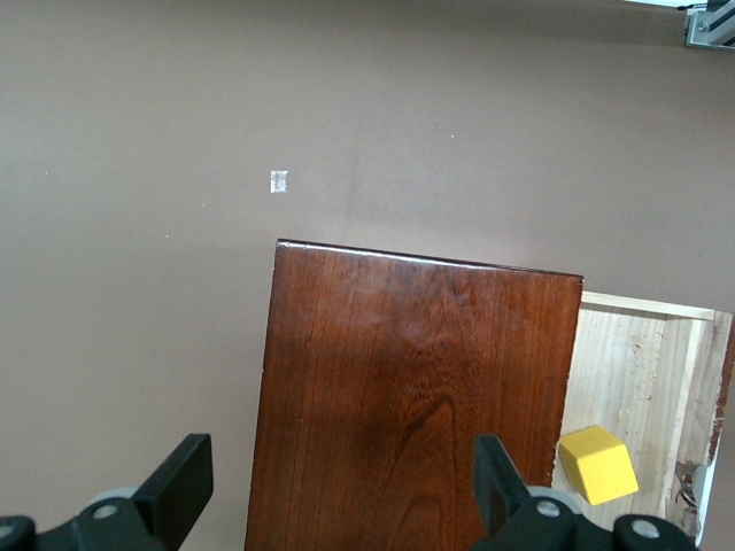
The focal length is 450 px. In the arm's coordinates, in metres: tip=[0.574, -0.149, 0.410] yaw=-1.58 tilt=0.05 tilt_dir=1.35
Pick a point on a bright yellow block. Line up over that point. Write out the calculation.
Bright yellow block: at (595, 459)
Where the gripper would land: (371, 335)
Offset right in the picture ≈ 0.205 m
Offset up in the picture ≈ -0.127 m
Picture right, in the arm's axes = (cos(yaw), sin(yaw)) = (cos(-1.58), sin(-1.58)) = (-0.009, -1.000)
Picture up, in the arm's axes = (-sin(yaw), cos(yaw)) = (1.000, -0.009)
Move = offset right × picture right + offset up × picture up = 0.205 × (-0.009, -1.000) + (-0.127) × (1.000, -0.009) = (-0.129, -0.204) m
Goal = tip + move = (0.574, -0.149) + (-0.129, -0.204) = (0.445, -0.353) m
Distance to move = √((-0.129)² + (-0.204)²) = 0.241 m
Lined up to begin with (within 0.02 m)? 0.241 ≥ 0.02, so no
